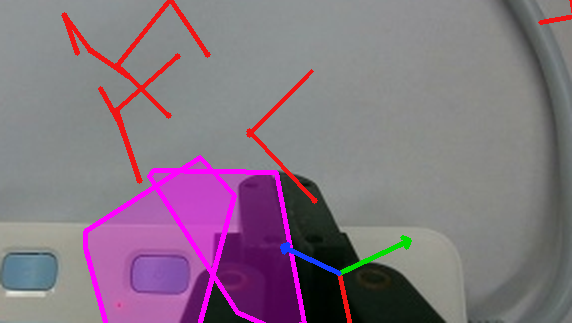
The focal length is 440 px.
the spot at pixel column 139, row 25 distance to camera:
18.1 cm
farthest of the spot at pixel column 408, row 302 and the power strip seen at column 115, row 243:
the power strip seen at column 115, row 243
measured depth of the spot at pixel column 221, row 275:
7.2 cm
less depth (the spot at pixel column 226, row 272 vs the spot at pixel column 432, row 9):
the spot at pixel column 226, row 272
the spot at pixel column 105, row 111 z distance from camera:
17.1 cm
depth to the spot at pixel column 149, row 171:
16.6 cm
